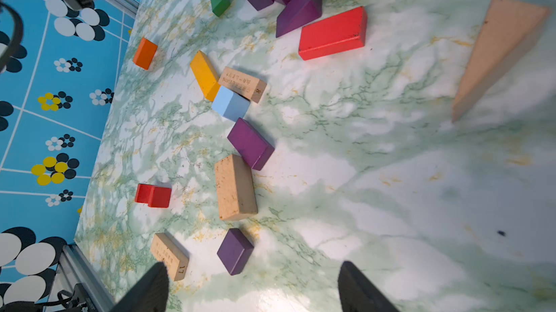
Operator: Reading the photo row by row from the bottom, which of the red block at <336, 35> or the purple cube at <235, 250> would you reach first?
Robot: the purple cube
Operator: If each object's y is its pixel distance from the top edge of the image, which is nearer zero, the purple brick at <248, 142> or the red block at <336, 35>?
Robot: the red block
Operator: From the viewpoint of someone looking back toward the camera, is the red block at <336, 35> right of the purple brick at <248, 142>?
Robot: no
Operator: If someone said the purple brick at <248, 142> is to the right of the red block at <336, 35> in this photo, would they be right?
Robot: no
